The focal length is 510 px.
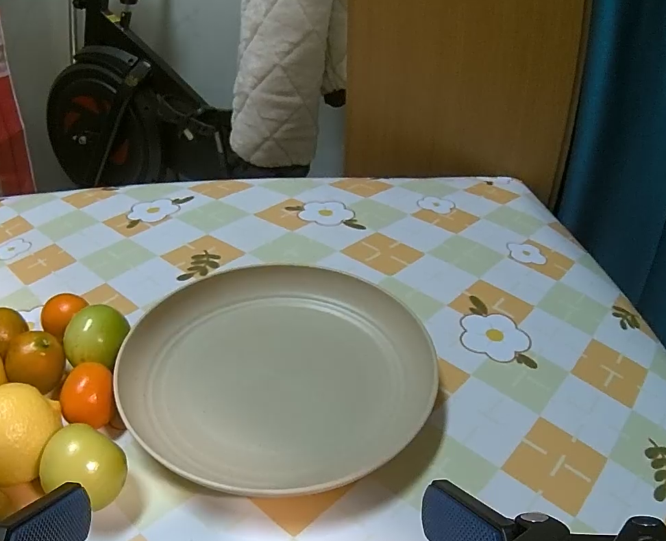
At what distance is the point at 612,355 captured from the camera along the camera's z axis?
35.8 centimetres

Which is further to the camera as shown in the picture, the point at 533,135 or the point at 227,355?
the point at 533,135

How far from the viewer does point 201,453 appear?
26.1 centimetres

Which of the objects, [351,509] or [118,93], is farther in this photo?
[118,93]

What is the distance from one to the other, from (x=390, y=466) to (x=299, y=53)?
2.389 ft

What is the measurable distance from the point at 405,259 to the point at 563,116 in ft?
1.11

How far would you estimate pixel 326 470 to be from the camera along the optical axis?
0.26m

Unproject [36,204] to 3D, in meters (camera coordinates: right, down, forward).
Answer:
(-0.347, -0.093, 0.537)

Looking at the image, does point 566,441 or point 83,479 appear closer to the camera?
point 83,479

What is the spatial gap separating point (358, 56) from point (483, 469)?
568mm

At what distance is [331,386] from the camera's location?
310 millimetres

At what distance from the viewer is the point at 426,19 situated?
60.1 centimetres

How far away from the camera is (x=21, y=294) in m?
0.39

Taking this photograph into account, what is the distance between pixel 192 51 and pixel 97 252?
1.18m

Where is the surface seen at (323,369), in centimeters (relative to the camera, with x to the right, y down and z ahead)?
(-0.6, 6.3, 32.3)

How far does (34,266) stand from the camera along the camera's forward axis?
0.43 m

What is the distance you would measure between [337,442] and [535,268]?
0.910 ft

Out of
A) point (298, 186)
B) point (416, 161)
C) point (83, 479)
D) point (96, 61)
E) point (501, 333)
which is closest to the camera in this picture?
point (83, 479)

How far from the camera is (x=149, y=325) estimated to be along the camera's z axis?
326 millimetres

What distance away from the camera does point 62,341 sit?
12.63 inches

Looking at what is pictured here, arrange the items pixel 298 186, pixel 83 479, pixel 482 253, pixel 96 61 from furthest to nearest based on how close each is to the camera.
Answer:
pixel 96 61 > pixel 298 186 > pixel 482 253 > pixel 83 479

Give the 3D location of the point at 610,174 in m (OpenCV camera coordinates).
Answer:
(0.347, -0.132, 0.567)

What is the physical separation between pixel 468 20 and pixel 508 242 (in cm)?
30.2
